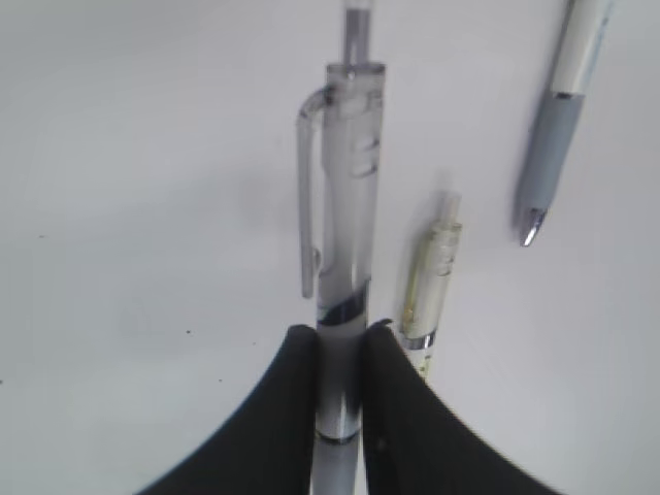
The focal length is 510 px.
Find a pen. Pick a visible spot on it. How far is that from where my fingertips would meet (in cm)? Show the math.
Where the fingertips would meet: pixel (340, 364), depth ≈ 12.0 cm
Pen: pixel (588, 20), depth ≈ 16.5 cm
Forward = object depth − fingertip depth = 16.5 − 12.0 = 4.5 cm
Right of the fingertips ≈ 8.1 cm
Down from the fingertips ≈ -10.0 cm
Distance = √(forward² + right² + down²) = √(4.5² + 8.1² + (-10.0)²) = 13.6 cm
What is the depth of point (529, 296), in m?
0.206
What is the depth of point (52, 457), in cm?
21.2
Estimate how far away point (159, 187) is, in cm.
17.8
